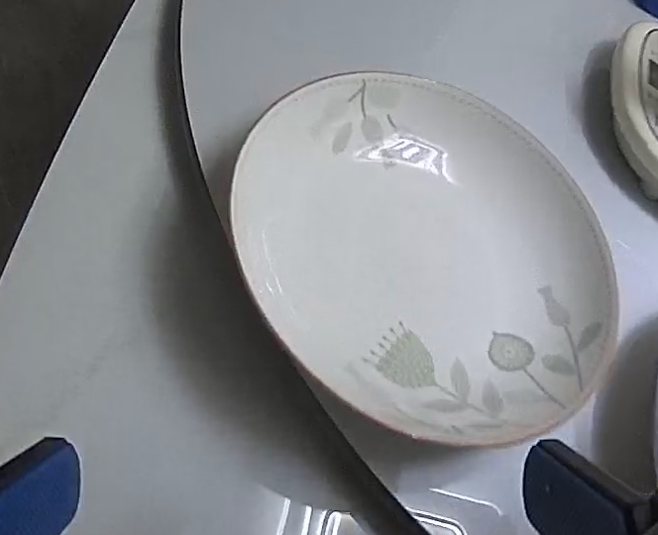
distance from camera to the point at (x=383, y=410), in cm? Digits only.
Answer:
29.1
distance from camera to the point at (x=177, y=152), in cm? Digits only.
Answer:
36.5
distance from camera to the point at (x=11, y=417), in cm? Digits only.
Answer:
27.7
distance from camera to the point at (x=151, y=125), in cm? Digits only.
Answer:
36.9
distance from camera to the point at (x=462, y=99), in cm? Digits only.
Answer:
36.3
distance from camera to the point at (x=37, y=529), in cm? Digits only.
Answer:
11.4
